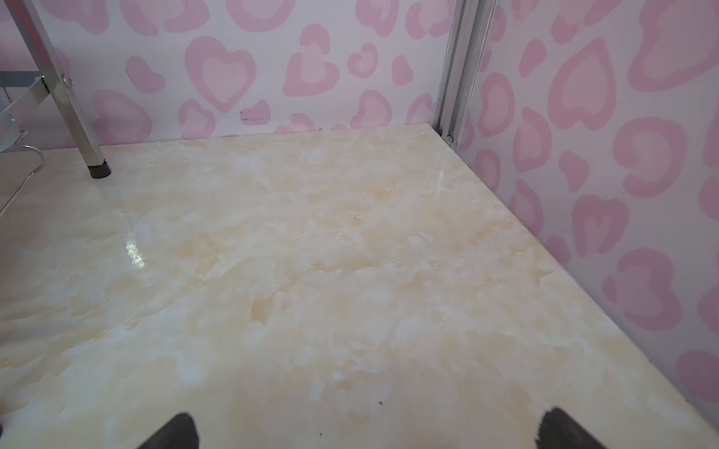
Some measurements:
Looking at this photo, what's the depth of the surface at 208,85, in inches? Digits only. 15.8
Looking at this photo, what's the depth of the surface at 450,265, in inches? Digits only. 10.7
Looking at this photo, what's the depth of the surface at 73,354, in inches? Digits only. 7.8
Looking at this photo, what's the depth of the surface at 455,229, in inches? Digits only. 12.1
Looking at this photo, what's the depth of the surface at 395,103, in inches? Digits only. 18.9
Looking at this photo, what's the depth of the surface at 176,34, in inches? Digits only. 14.4
